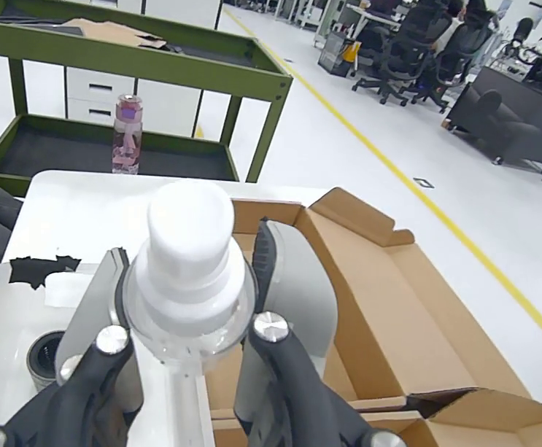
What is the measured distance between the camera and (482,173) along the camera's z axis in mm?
3223

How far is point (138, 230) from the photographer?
528 millimetres

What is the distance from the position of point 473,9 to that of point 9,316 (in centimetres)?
476.4

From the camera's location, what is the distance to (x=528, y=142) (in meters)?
3.491

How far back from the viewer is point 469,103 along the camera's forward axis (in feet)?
12.334

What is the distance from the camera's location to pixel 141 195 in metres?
0.598

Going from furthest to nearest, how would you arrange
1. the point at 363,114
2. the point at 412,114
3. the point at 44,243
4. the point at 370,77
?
the point at 370,77 > the point at 412,114 > the point at 363,114 > the point at 44,243

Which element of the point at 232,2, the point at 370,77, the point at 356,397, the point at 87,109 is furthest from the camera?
the point at 232,2

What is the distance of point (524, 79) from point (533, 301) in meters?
2.589

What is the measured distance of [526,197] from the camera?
3.123 meters

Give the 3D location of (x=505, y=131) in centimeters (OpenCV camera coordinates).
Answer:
(205.7, -81.2, 344.5)

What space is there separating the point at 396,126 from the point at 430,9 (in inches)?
50.15

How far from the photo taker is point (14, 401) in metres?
0.290

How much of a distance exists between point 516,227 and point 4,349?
2930 millimetres

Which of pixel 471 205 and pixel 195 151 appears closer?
pixel 195 151

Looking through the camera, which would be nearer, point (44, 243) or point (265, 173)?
point (44, 243)

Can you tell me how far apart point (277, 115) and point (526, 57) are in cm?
407.1

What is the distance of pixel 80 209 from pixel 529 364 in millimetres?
1756

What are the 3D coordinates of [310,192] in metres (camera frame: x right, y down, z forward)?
(0.075, -0.065, 0.752)

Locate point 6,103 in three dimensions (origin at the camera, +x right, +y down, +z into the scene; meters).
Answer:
(-1.600, -0.750, 1.889)

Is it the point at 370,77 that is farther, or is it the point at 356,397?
the point at 370,77

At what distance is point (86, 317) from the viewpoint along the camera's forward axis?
8.9cm

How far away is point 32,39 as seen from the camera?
0.564m
